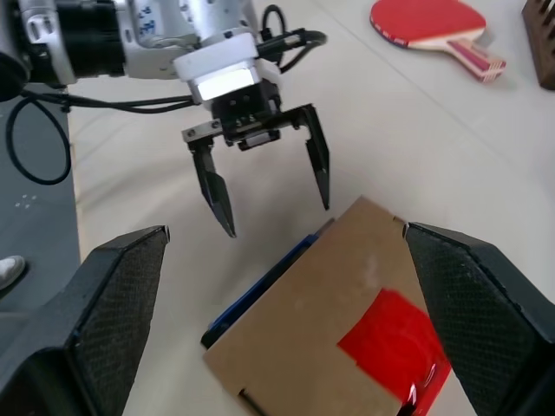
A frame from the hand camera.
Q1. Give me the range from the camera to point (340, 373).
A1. about 16.5 centimeters

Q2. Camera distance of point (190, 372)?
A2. about 22.1 centimeters

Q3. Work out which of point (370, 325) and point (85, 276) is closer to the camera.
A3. point (85, 276)

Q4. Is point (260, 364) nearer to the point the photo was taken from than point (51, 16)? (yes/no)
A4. yes

